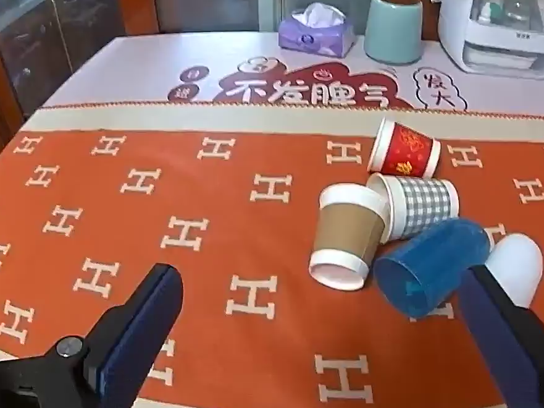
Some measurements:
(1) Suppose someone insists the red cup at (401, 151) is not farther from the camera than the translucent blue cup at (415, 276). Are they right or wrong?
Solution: Wrong.
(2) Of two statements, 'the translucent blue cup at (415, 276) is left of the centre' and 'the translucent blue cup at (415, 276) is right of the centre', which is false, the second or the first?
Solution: The first.
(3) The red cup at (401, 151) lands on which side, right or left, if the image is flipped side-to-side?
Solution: Left.
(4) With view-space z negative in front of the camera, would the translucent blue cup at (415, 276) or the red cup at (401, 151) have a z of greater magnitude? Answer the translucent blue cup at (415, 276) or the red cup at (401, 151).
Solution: The red cup.
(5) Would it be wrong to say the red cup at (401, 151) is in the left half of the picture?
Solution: Yes.
